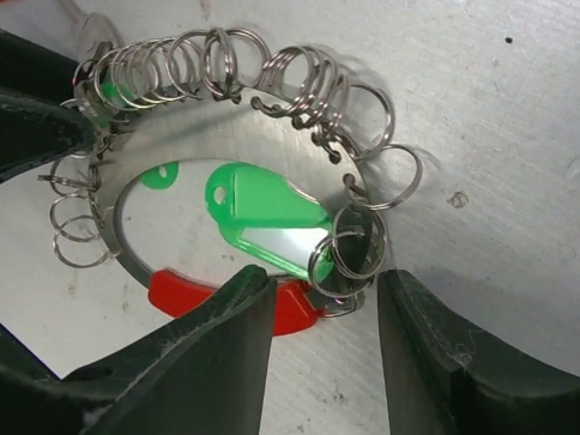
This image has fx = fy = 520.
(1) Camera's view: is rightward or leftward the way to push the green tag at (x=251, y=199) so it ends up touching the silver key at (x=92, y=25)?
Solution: leftward
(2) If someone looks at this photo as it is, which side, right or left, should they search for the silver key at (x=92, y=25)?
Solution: left
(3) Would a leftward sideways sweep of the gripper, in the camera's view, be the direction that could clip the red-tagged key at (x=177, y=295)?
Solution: yes
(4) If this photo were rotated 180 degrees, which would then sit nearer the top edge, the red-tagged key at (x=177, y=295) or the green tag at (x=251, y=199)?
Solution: the red-tagged key
